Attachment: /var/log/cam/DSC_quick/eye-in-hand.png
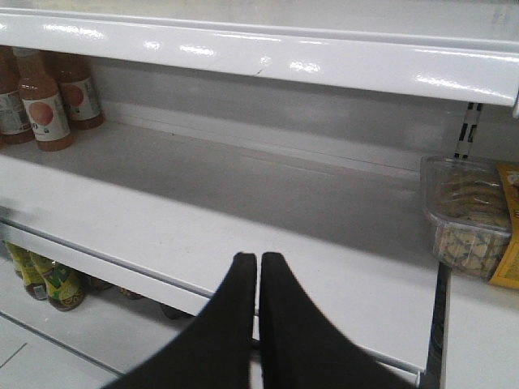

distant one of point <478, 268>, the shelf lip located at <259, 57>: point <478, 268>
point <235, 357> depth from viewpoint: 7 cm
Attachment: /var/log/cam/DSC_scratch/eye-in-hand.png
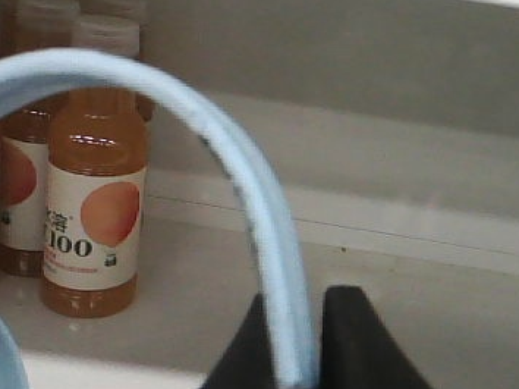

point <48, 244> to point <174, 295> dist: 10 cm
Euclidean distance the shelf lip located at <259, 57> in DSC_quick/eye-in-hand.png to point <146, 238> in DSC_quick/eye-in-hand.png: 36 cm
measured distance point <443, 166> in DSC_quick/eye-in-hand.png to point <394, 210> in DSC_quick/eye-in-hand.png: 10 cm
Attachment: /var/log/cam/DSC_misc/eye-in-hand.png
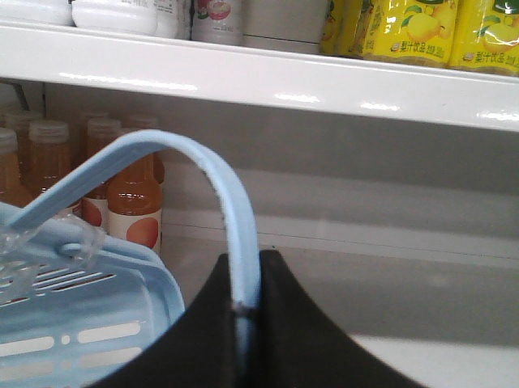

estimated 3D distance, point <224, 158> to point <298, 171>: 12 cm
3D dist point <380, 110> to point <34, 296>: 23 cm
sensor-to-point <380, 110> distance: 24 cm
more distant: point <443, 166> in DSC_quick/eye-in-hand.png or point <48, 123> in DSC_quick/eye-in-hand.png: point <48, 123> in DSC_quick/eye-in-hand.png
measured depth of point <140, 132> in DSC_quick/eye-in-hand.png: 85 cm
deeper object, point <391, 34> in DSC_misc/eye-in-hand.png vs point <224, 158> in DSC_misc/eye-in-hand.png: point <224, 158> in DSC_misc/eye-in-hand.png
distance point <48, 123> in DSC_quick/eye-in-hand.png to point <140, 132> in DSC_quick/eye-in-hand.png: 17 cm
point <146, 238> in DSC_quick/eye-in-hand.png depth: 55 cm
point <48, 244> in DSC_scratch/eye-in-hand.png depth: 50 cm
